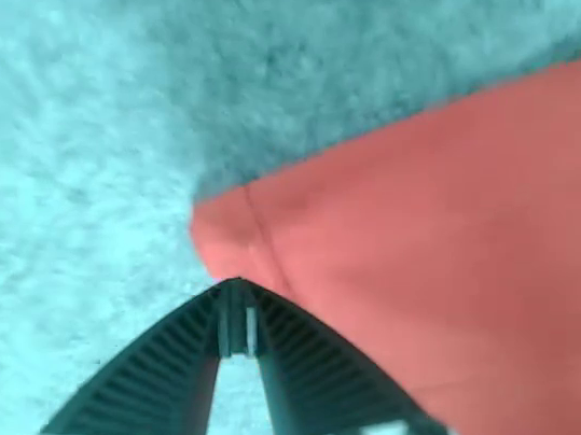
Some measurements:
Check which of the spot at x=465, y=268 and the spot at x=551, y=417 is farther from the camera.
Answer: Comparing the spot at x=551, y=417 and the spot at x=465, y=268, the more distant object is the spot at x=551, y=417.
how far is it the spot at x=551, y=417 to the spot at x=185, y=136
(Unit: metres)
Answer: The 3D distance between the spot at x=551, y=417 and the spot at x=185, y=136 comes to 0.163 metres.
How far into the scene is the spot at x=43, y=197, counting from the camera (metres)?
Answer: In this image, the depth of the spot at x=43, y=197 is roughly 0.144 metres.
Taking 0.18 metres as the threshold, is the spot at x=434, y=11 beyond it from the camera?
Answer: No
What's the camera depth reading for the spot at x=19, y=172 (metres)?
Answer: Along the camera's viewing axis, the spot at x=19, y=172 is 0.140 metres out.
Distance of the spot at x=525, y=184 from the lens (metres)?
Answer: The depth of the spot at x=525, y=184 is 0.144 metres.
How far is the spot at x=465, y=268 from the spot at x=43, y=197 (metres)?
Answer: The distance from the spot at x=465, y=268 to the spot at x=43, y=197 is 0.131 metres.
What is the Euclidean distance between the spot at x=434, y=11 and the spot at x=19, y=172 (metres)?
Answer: Taking depth into account, the spot at x=434, y=11 and the spot at x=19, y=172 are 0.125 metres apart.
